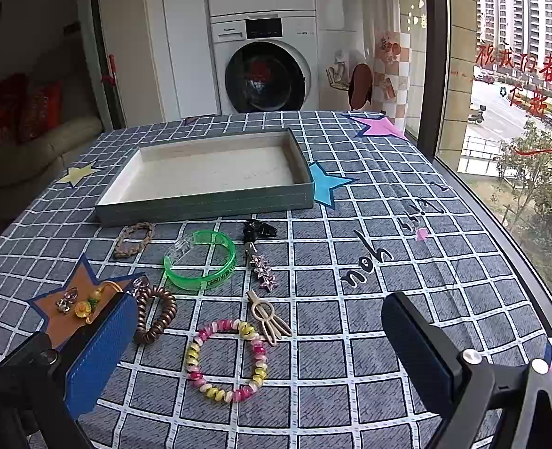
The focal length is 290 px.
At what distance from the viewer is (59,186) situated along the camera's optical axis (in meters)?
0.468

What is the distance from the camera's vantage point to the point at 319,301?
0.249m

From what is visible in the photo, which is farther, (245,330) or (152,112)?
(152,112)

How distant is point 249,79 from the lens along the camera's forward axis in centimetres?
144.5

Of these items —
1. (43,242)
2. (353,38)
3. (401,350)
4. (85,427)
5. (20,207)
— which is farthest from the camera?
(353,38)

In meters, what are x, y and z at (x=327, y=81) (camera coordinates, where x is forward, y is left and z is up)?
(1.506, -0.304, 0.816)

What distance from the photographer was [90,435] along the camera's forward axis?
14.2 cm

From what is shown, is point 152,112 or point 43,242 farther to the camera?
point 152,112

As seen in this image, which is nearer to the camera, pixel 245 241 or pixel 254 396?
pixel 254 396

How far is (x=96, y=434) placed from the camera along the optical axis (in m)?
0.144

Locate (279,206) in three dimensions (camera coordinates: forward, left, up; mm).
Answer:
(355, -5, 22)

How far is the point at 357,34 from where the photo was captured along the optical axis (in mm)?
1379

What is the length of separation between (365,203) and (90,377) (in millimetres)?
353

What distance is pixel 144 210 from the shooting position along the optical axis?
336mm

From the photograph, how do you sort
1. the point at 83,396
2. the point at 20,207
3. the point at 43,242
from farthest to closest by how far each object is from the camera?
the point at 20,207, the point at 43,242, the point at 83,396

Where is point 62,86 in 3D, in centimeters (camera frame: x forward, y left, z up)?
(131.5, 134.9, 86.9)

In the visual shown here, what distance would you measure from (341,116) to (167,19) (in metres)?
1.326

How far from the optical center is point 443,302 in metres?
0.234

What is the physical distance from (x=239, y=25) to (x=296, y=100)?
1.782 ft

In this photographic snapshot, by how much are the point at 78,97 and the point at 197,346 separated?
178.7cm

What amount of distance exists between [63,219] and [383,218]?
1.542ft

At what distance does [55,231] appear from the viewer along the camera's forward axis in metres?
0.345

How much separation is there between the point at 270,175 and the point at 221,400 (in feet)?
1.047
